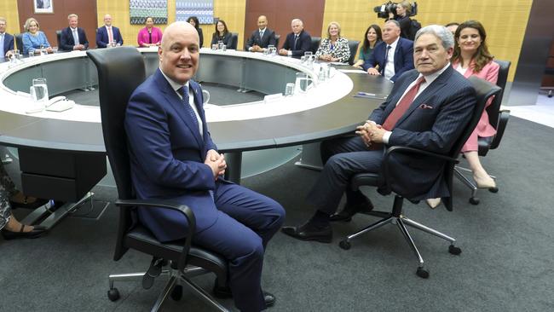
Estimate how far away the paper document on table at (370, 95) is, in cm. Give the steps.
Edge pixels: (355, 94), (386, 97)
Actual size ≈ 26.7 cm
Size in the image = sqrt((386 - 355)^2 + (97 - 94)^2) = 31 px
Focal length ≈ 390 px
Distance = focal length * actual size / size in the image = 390 * 26.7 / 31 = 335.9 cm
